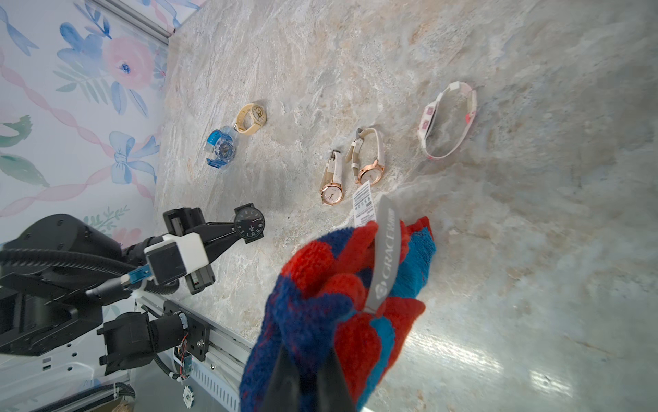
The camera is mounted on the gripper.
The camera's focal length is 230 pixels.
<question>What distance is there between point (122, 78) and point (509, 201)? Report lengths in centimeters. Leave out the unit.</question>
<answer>95.0</answer>
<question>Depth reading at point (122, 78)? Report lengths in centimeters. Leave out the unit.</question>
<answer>68.3</answer>
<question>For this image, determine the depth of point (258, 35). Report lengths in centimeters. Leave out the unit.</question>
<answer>45.1</answer>
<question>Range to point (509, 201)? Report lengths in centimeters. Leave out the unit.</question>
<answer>21.3</answer>
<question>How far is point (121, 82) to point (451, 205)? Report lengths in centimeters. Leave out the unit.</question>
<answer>90.5</answer>
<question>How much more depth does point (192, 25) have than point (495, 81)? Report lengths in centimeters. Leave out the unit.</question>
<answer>40.6</answer>
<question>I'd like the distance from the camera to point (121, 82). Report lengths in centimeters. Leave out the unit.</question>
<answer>68.1</answer>
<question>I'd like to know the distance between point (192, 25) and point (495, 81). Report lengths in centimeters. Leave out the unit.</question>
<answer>73.9</answer>
